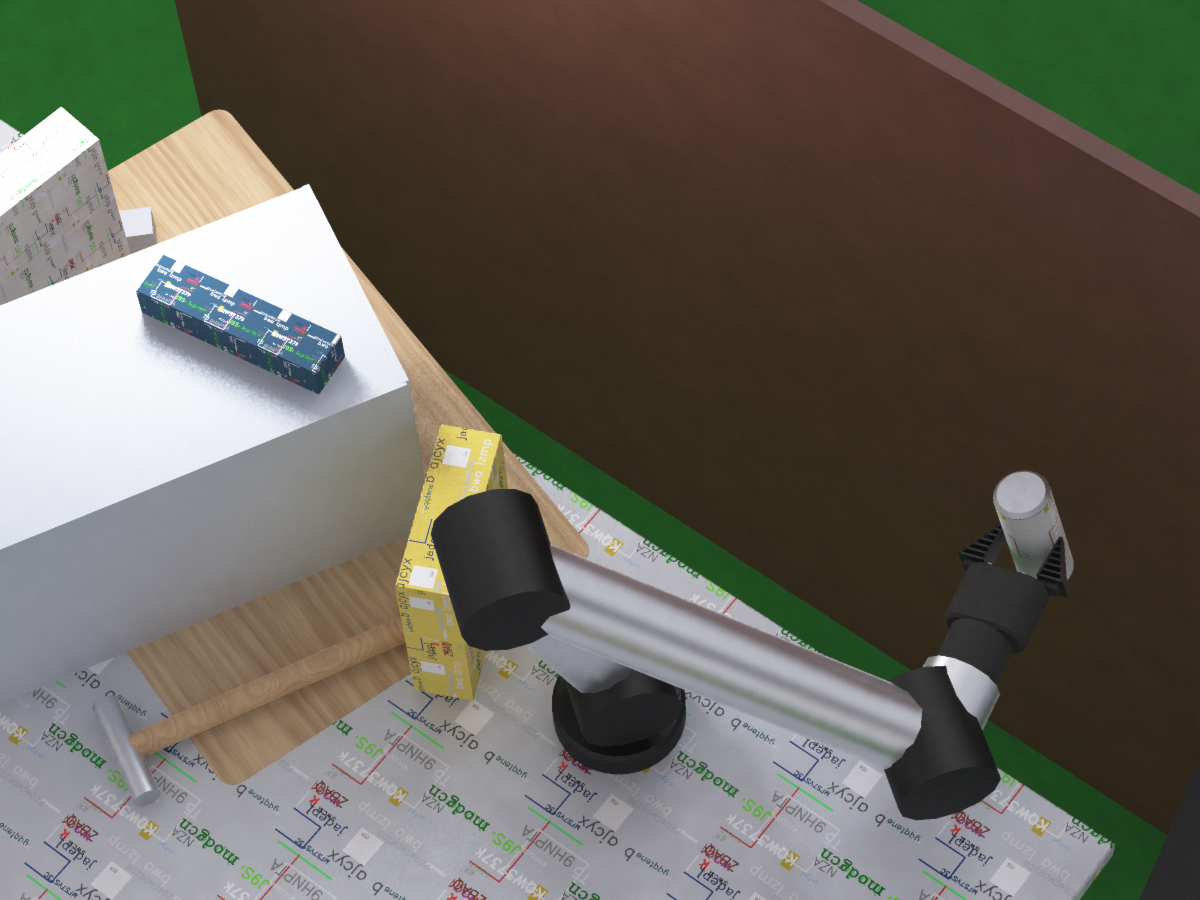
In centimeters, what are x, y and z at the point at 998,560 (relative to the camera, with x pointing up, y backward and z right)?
(-12.0, -368.7, 43.4)

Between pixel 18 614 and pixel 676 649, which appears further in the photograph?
pixel 18 614

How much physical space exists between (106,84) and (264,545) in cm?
147.1

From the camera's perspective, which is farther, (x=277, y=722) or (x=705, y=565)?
(x=705, y=565)

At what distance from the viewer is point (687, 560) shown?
413.1 centimetres

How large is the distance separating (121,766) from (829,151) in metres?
0.898

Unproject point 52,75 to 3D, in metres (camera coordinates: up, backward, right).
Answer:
(0.502, -4.544, -0.734)

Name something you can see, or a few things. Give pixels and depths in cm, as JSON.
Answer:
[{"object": "box", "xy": [241, 324], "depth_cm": 310.1}, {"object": "hammer", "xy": [227, 706], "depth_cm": 321.3}]

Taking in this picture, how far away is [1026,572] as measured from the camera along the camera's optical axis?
3.159 meters

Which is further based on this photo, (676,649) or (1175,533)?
(1175,533)

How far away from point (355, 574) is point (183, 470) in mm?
296

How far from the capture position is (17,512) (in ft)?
10.011

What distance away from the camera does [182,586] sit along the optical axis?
10.567ft

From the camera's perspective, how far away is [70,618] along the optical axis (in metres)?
3.179

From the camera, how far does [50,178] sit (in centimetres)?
324.0

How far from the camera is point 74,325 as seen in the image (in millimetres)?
3152

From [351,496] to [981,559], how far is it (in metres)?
0.599

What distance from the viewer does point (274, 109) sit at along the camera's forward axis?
13.252 feet
